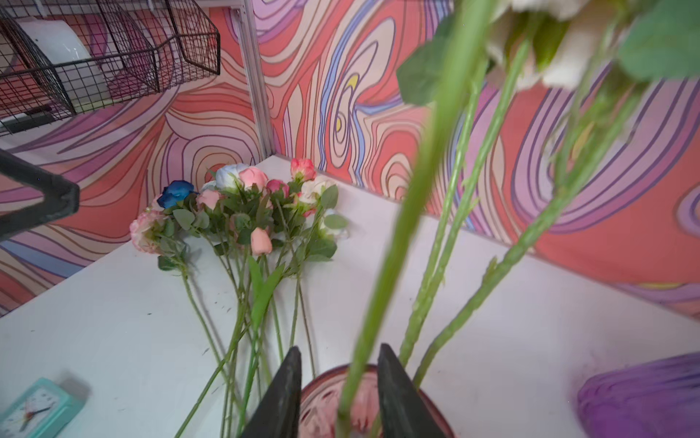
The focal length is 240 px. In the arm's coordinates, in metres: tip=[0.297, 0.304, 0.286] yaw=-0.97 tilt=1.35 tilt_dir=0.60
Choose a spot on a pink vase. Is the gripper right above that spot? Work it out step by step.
Pink vase: pixel (322, 391)
Spot straight below the gripper: (335, 413)
Offset right in the image ≈ -0.007 m
Offset up in the image ≈ 0.009 m
Image right, in the arm's axes = (cos(yaw), sin(yaw)) = (cos(-0.97), sin(-0.97)) = (0.565, -0.825)
Image up, in the arm's axes = (-sin(yaw), cos(yaw)) = (0.825, 0.565)
Move = offset right × image right + offset up × image up = -0.007 × (0.565, -0.825) + 0.009 × (0.825, 0.565) = (0.003, 0.011) m
Target = tip + move = (0.297, 0.304) + (0.003, 0.011) = (0.300, 0.315) m
Distance to move = √(0.003² + 0.011²) = 0.011 m
Lined up (within 0.02 m)? 0.011 < 0.02, so yes
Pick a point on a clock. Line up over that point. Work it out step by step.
Clock: pixel (49, 415)
Spot straight below the gripper: (335, 413)
Offset right in the image ≈ -0.337 m
Offset up in the image ≈ 0.046 m
Image right, in the arm's axes = (cos(yaw), sin(yaw)) = (cos(-0.97), sin(-0.97)) = (0.565, -0.825)
Image up, in the arm's axes = (-sin(yaw), cos(yaw)) = (0.825, 0.565)
Move = offset right × image right + offset up × image up = -0.337 × (0.565, -0.825) + 0.046 × (0.825, 0.565) = (-0.152, 0.304) m
Target = tip + move = (0.297, 0.304) + (-0.152, 0.304) = (0.145, 0.608) m
Distance to move = √((-0.152)² + 0.304²) = 0.340 m
Lined up to begin with (within 0.02 m)? 0.340 ≥ 0.02, so no
